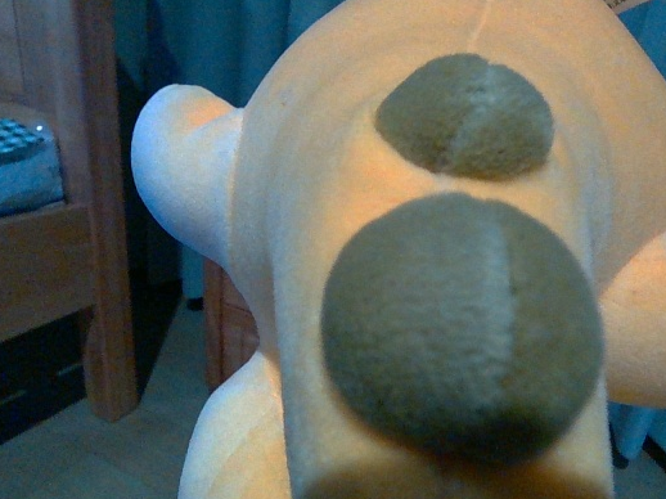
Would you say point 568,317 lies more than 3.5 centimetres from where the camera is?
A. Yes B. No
A

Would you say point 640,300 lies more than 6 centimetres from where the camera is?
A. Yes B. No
A

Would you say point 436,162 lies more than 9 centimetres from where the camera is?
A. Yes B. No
B

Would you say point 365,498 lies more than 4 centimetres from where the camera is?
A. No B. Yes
B

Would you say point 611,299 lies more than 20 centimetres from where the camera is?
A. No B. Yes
A

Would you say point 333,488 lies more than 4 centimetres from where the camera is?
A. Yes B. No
A

